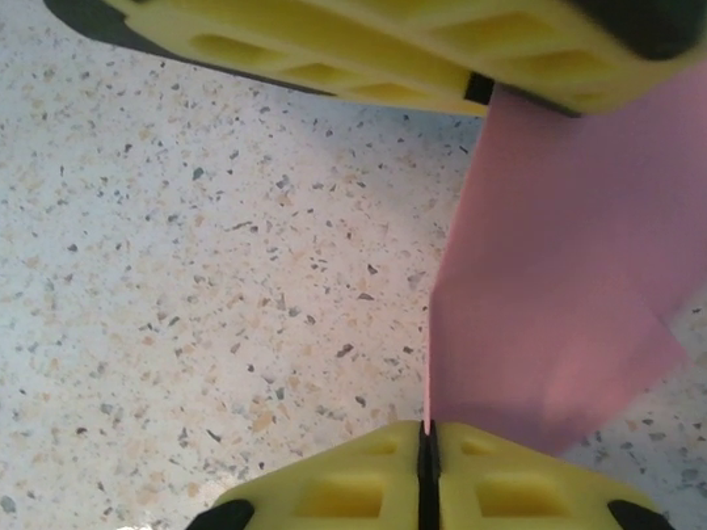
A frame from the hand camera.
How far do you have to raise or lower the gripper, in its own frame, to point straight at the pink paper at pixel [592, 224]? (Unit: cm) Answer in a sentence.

In the gripper's own frame, the vertical correction needed to align with the pink paper at pixel [592, 224] is 2.3 centimeters up.

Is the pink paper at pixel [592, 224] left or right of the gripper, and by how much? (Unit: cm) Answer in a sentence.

Taken left-right from the claw, the pink paper at pixel [592, 224] is located 4.1 centimeters right.

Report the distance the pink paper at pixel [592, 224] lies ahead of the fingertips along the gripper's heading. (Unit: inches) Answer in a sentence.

The approach-axis offset between the TCP and the pink paper at pixel [592, 224] is 2.0 inches.

